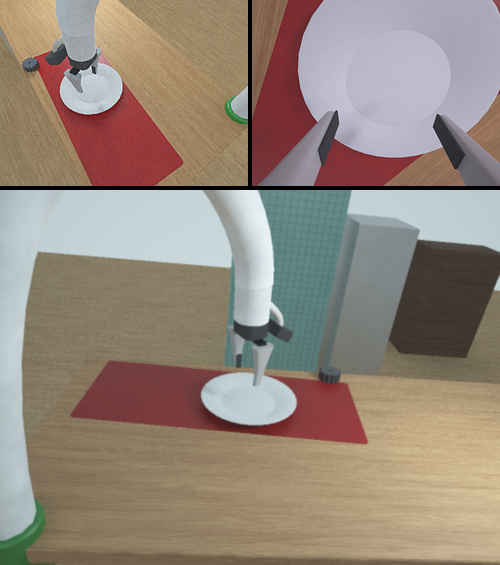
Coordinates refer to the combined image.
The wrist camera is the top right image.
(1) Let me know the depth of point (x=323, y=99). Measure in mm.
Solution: 144
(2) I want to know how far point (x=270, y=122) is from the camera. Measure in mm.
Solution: 177
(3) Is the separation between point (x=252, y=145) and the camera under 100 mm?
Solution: no
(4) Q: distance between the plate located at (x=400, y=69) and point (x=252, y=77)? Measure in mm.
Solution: 164
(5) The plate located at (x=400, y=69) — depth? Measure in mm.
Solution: 136
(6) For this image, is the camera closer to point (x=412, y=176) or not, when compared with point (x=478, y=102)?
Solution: no
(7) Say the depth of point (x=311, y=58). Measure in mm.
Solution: 122
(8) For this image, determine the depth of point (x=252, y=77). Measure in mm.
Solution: 148
